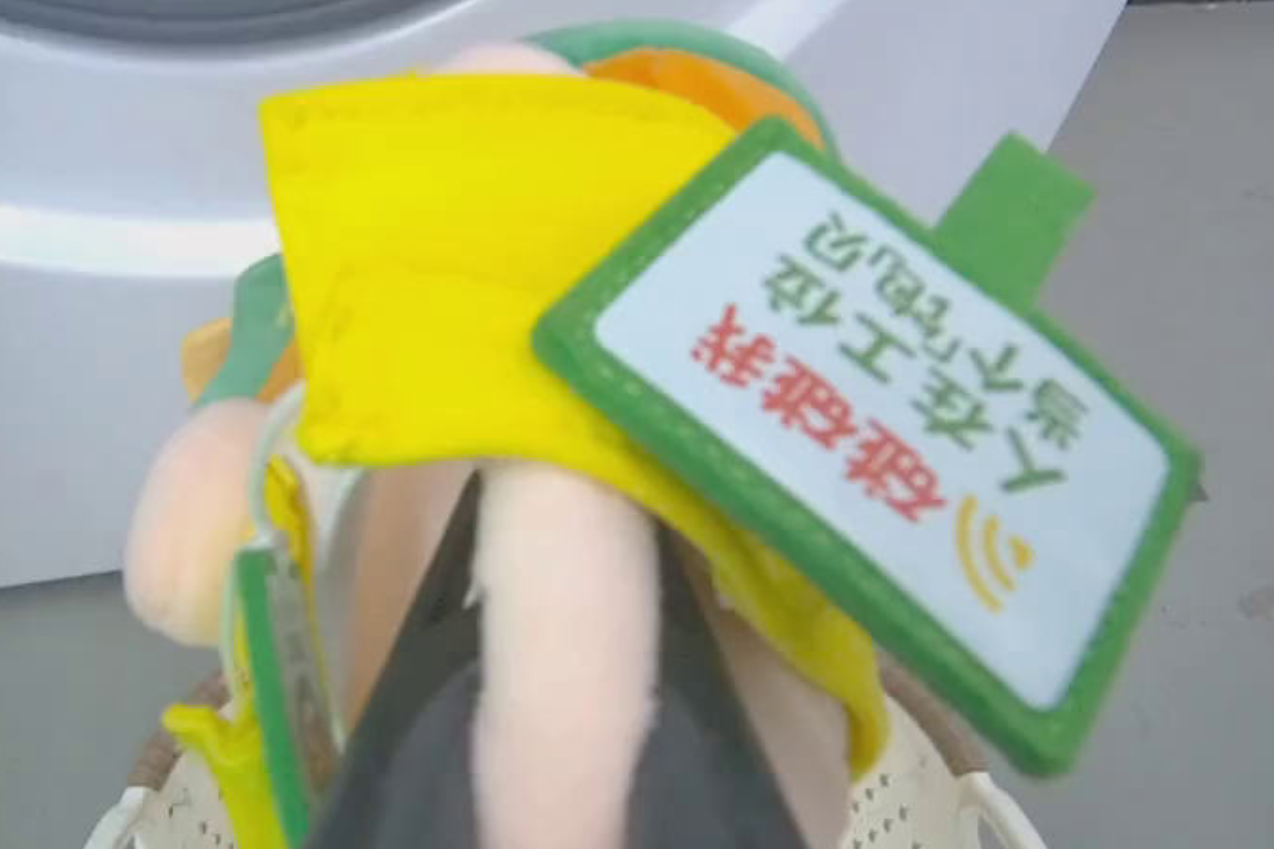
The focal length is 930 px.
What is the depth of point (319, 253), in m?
0.088
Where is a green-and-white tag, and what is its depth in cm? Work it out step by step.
Position in the image: (805, 342)
Endpoints: (697, 176), (1159, 568)
Size in the image = sqrt((1159 - 697)^2 + (568 - 176)^2) = 606 px
True size: about 5.0 cm
Depth = focal length * true size / size in the image = 930 * 5.0 / 606 = 7.7 cm
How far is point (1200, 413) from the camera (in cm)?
62.2
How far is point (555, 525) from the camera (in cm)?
7.5
